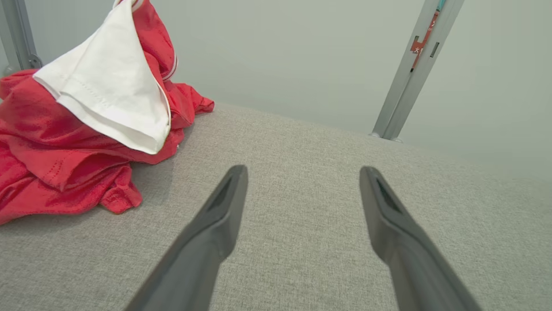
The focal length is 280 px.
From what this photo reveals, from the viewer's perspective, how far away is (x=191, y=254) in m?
0.07

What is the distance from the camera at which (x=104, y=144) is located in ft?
0.79

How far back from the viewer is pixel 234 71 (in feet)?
2.40

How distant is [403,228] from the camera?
0.07 metres

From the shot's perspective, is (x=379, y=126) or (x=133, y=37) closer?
(x=133, y=37)

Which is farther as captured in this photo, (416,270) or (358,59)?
(358,59)

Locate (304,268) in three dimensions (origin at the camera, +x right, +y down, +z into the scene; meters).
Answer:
(0.024, 0.091, 0.225)

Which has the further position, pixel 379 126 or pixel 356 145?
pixel 379 126

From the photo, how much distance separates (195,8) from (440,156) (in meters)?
0.61

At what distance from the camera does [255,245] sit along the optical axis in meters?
0.24

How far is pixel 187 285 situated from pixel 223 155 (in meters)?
0.27

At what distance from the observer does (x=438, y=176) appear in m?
0.38

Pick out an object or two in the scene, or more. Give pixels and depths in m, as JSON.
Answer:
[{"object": "garment", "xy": [54, 152], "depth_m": 0.222}]

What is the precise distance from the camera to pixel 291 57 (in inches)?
27.29

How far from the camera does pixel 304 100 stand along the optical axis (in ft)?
2.44

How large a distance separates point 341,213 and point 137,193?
194 millimetres

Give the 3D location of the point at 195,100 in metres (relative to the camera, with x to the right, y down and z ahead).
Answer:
(-0.108, -0.075, 0.389)

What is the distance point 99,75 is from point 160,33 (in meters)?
0.11
